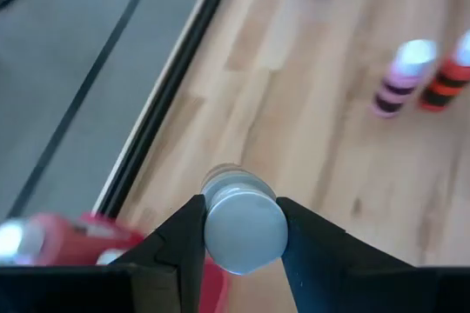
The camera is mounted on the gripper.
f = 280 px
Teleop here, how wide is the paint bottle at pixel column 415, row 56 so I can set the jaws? 3 cm
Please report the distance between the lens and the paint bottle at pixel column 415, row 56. 25 cm, roughly.
